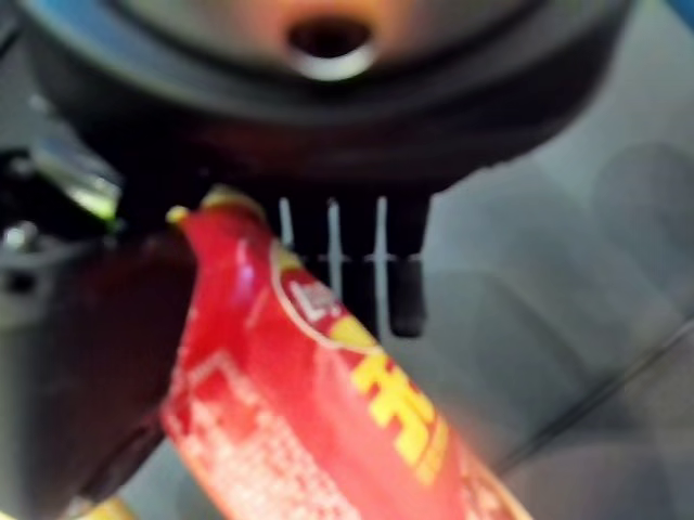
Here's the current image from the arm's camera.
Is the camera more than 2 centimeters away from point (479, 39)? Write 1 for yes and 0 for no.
1

